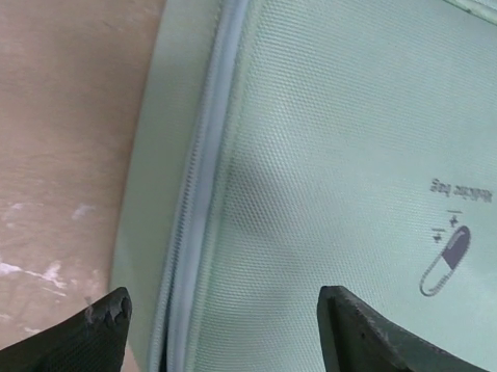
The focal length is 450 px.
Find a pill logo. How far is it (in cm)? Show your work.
Position in the image: (449, 257)
Endpoints: (423, 294), (469, 230)
Apparent size = √((469 − 423)² + (294 − 230)²) = 79 px
Physical size ≈ 4.0 cm
Depth = focal length × physical size ÷ apparent size = 450 × 4.0 ÷ 79 = 22.8 cm
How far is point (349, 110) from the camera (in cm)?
17.3
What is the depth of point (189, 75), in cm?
16.9
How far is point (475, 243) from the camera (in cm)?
22.9
